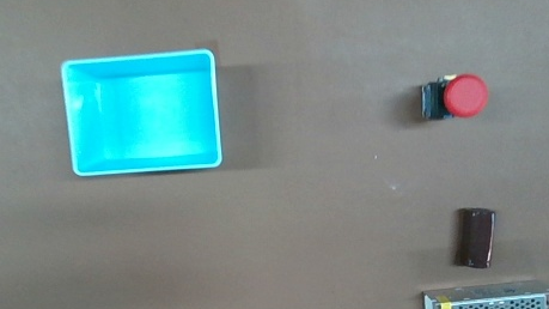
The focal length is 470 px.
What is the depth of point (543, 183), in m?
0.502
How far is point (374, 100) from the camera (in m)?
0.498
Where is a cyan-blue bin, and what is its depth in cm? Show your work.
Pixel: (142, 113)
Endpoints: (68, 120), (217, 107)
Span in the image = √((217 − 68)² + (120 − 107)²) = 150 px
Physical span ≈ 15.5 cm
Distance = focal length × physical span ÷ span in the image = 470 × 15.5 ÷ 150 = 48.6 cm
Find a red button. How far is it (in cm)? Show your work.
Pixel: (464, 97)
Endpoints: (444, 95), (487, 95)
Span in the image = 487 − 444 = 43 px
Physical span ≈ 3.8 cm
Distance = focal length × physical span ÷ span in the image = 470 × 3.8 ÷ 43 = 41.5 cm
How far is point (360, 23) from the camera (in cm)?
48.8
